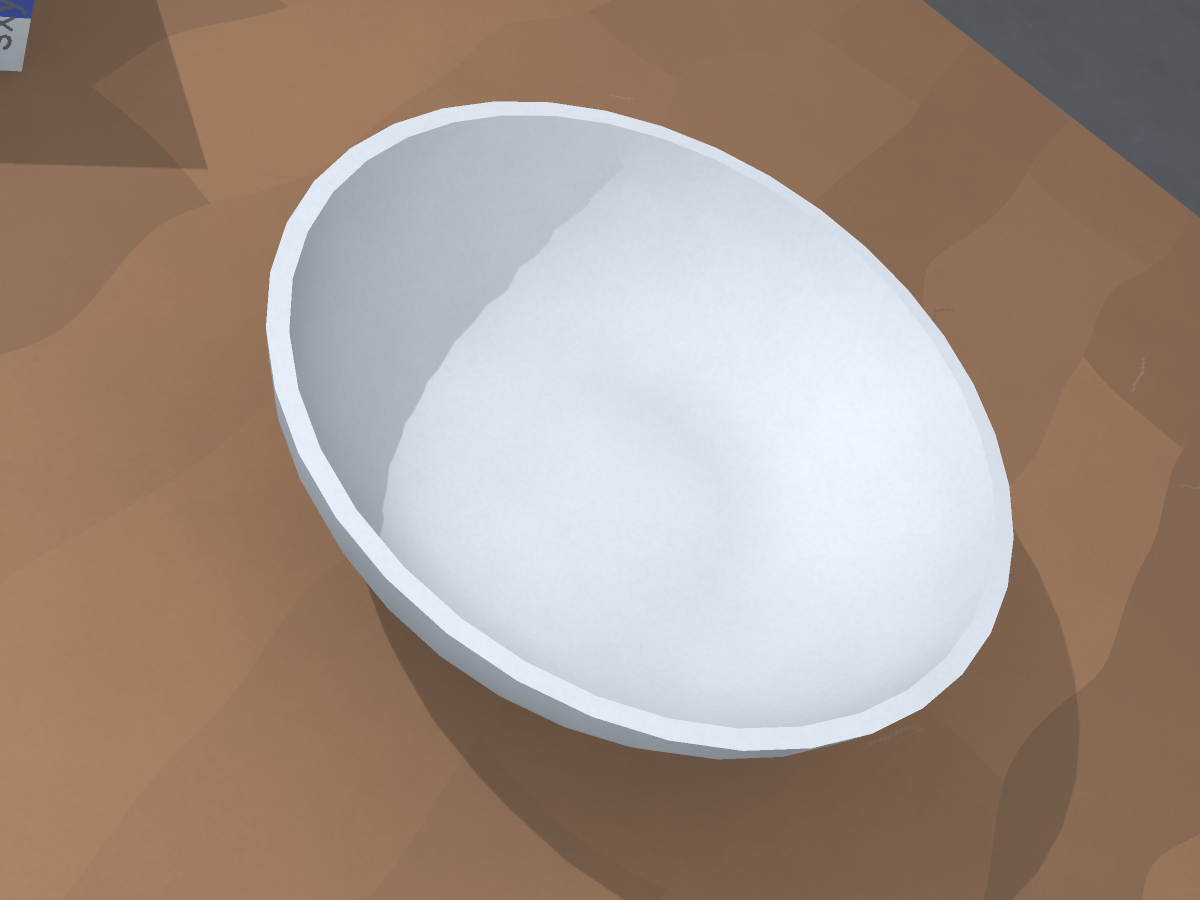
> Depth ordering question: pixel (527, 745) in front of pixel (954, 411) relative to the camera?
Yes
> Guess how far the bowl located at (635, 432) is from the lens.
The depth is 26.3 centimetres.
> am i right that pixel (593, 41) is further from camera than pixel (444, 575)
Yes
> Tell me how far into the scene pixel (987, 389) sits, measured from the camera.
I'd say 31.0 centimetres.
> How much distance lies between pixel (444, 575) and the bowl located at (635, 432), point to point?
Roughly 4.7 centimetres in a straight line.
